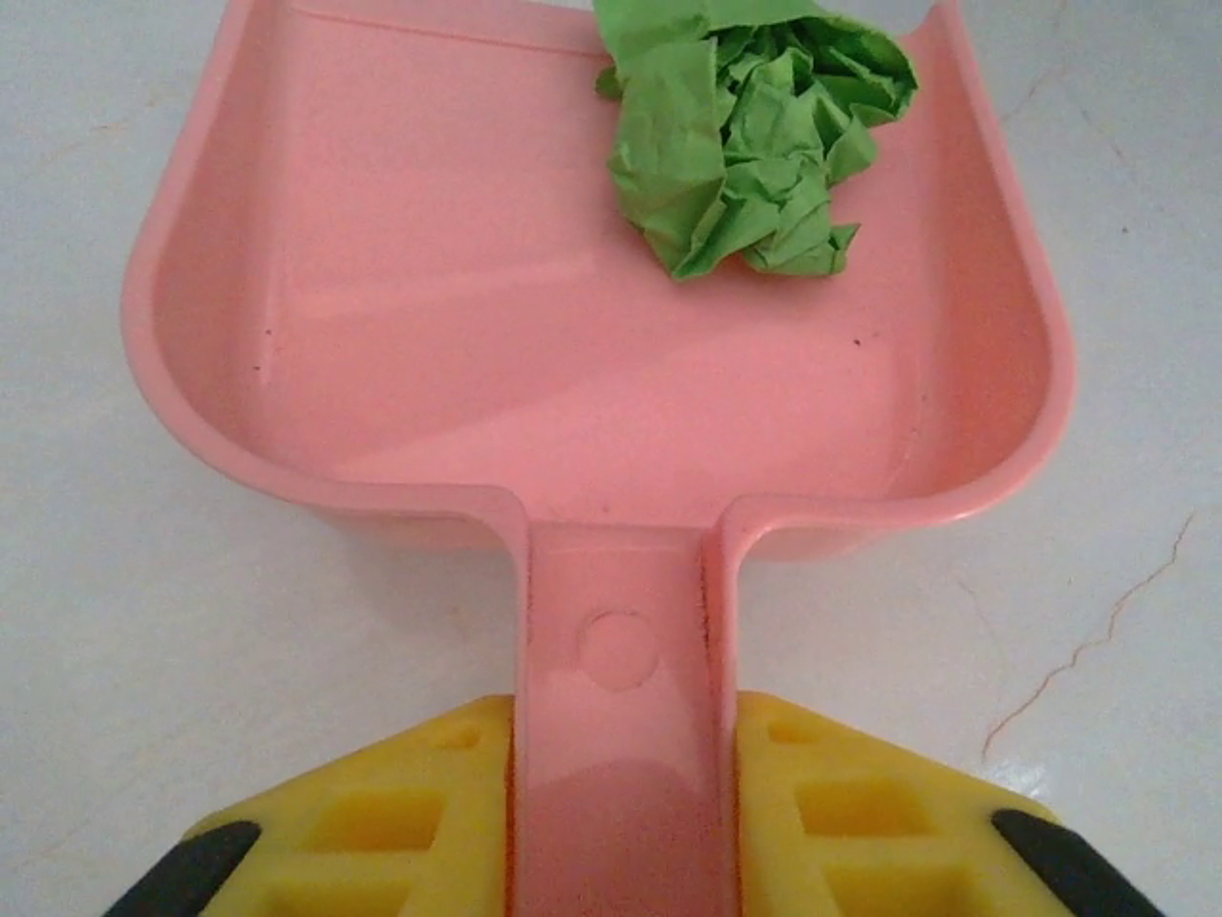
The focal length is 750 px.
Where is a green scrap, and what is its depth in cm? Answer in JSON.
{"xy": [755, 134], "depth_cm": 13.8}
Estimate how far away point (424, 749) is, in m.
0.079
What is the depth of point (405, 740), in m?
0.081
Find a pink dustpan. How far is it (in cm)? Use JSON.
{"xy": [478, 306], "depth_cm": 14.0}
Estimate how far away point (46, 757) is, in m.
0.147
